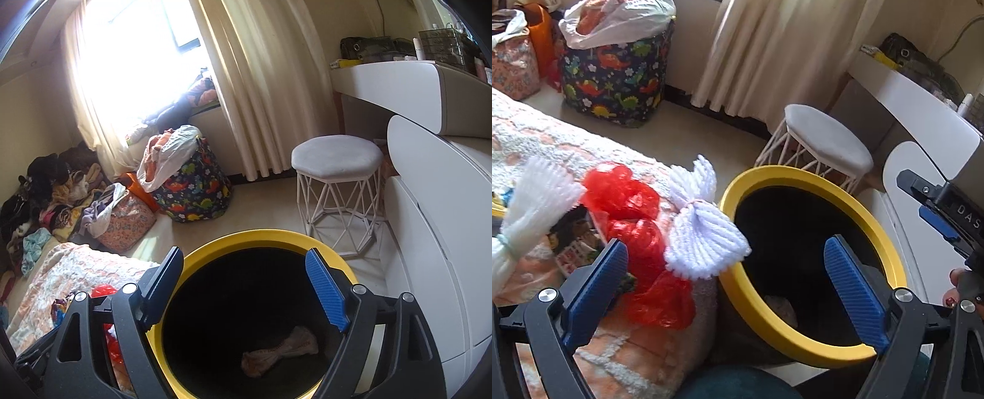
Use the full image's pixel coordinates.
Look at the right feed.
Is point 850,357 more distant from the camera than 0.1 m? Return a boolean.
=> True
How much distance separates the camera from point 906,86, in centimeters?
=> 67.6 cm
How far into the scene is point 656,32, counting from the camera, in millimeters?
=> 822 mm
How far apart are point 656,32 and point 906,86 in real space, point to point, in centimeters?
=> 93.5 cm
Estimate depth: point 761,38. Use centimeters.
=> 99.2 cm
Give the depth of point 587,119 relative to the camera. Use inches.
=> 39.6 in
